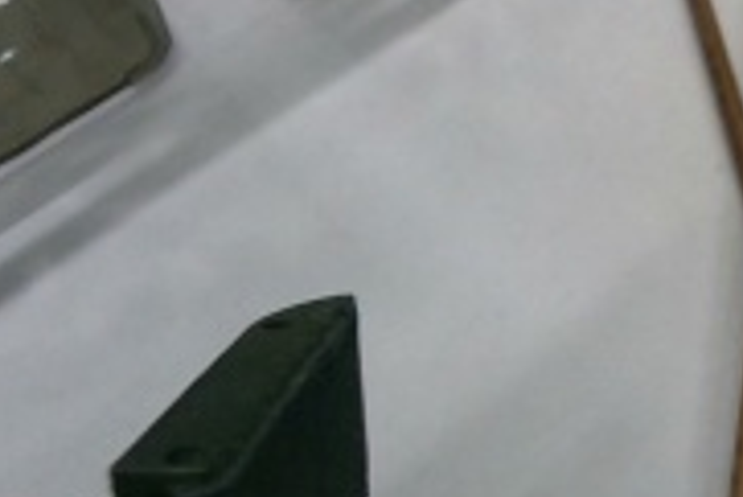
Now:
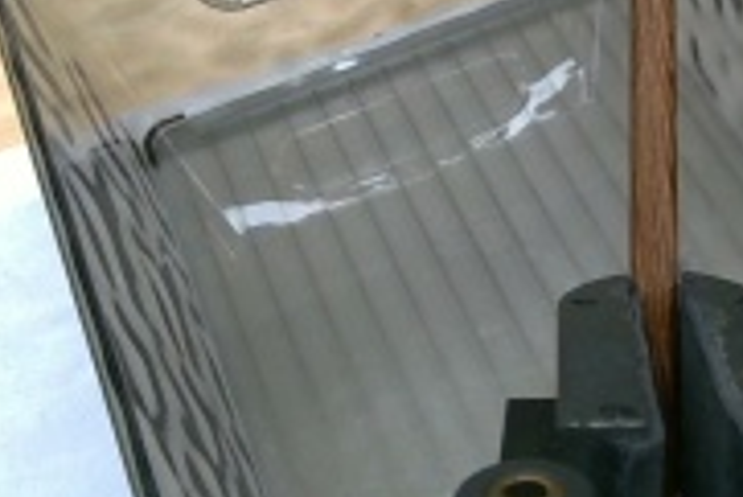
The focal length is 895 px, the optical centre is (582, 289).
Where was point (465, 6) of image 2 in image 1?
out of view
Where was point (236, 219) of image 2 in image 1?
out of view
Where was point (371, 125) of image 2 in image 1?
out of view
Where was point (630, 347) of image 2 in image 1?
on the gripper
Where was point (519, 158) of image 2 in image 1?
out of view
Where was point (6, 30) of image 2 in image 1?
out of view
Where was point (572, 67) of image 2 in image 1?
out of view
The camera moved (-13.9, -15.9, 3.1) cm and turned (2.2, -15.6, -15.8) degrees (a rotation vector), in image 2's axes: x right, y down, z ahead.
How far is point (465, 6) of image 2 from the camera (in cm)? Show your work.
In image 1: out of view, so can't triangulate
Estimated depth ≈ 26.7 cm
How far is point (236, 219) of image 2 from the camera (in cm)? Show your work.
In image 1: out of view, so can't triangulate
Estimated depth ≈ 23.5 cm
